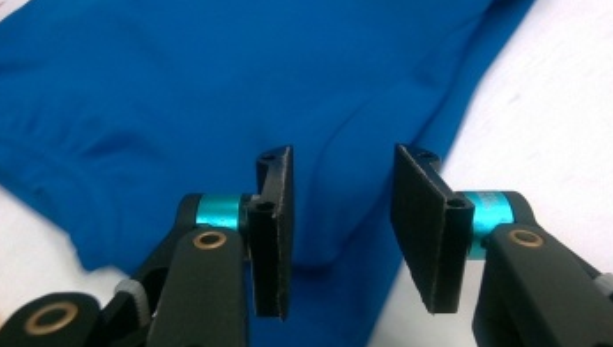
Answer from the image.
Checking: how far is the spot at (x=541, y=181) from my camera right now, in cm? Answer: 12.7
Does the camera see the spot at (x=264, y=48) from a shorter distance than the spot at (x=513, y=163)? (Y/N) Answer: N
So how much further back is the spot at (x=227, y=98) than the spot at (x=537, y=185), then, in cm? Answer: 5.4
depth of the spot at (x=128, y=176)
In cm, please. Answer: 16.9
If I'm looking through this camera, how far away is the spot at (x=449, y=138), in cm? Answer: 14.7
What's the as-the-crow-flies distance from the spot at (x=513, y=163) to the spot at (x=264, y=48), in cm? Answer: 12.6
